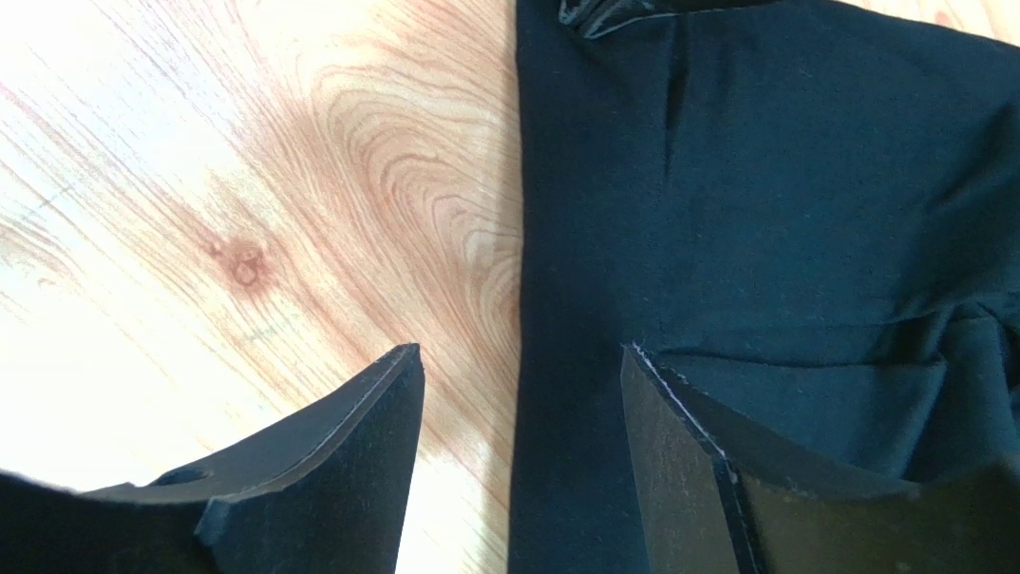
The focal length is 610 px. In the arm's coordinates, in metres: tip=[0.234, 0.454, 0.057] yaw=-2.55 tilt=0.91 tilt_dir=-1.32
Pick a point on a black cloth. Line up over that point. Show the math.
Black cloth: pixel (834, 180)
Going straight down, the gripper lands at: (473, 340)
Offset right in the image ≈ 0.139 m
Offset up in the image ≈ 0.053 m
Image right, in the arm's axes = (cos(yaw), sin(yaw)) = (cos(-2.55), sin(-2.55)) = (-0.830, -0.558)
Image up, in the arm's axes = (-sin(yaw), cos(yaw)) = (0.558, -0.830)
Move = offset right × image right + offset up × image up = 0.139 × (-0.830, -0.558) + 0.053 × (0.558, -0.830) = (-0.086, -0.122) m
New position = tip + move = (0.234, 0.454) + (-0.086, -0.122) = (0.148, 0.332) m
Distance to move = √((-0.086)² + (-0.122)²) = 0.149 m
Lined up before the move (within 0.02 m)? 0.149 ≥ 0.02, so no
